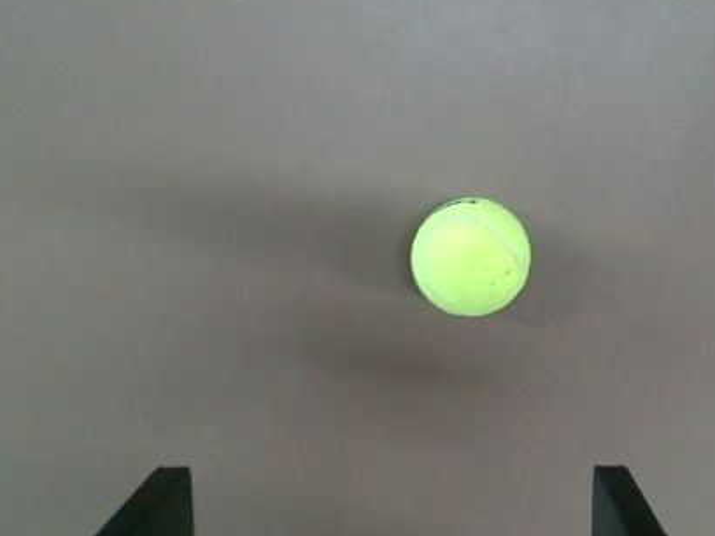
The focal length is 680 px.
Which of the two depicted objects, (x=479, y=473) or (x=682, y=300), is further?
(x=479, y=473)

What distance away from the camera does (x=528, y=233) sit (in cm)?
39.8

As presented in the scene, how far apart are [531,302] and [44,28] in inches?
12.68

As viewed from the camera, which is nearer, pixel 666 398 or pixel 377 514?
pixel 666 398

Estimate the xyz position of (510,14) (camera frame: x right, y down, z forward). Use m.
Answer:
(0.086, -0.142, 0.366)

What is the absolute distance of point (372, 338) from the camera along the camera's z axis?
0.425 m

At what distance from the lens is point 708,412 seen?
417 millimetres

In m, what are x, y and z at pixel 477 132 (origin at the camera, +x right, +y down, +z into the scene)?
(0.070, -0.079, 0.385)

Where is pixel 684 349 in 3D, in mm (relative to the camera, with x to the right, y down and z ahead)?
(204, 52, 407)

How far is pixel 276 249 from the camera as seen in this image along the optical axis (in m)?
0.415

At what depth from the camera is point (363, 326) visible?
42.3 centimetres

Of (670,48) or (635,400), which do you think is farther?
(635,400)

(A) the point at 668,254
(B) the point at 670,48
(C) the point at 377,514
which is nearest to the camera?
(B) the point at 670,48

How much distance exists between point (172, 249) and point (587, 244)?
249 mm

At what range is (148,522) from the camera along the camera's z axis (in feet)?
0.445

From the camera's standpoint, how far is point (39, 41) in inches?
15.59

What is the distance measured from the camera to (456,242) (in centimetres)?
35.8

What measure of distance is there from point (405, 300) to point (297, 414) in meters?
0.102

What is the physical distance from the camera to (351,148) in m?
0.395

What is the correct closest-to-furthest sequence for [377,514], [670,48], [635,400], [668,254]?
[670,48] → [668,254] → [635,400] → [377,514]

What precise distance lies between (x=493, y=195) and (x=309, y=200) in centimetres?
10.9

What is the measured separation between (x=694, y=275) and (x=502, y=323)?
0.399 feet

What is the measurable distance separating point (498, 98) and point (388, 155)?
72mm
